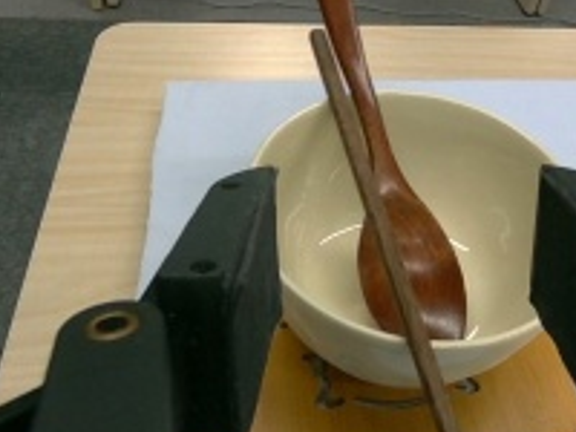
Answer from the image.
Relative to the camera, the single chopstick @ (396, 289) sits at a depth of 0.181 m.
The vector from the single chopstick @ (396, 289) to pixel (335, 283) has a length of 0.081 m.
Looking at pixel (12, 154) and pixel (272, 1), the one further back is pixel (272, 1).
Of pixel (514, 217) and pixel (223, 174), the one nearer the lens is pixel (514, 217).
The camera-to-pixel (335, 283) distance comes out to 0.261 m.
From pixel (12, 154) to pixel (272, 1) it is 0.823 m.
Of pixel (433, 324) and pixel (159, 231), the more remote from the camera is pixel (159, 231).
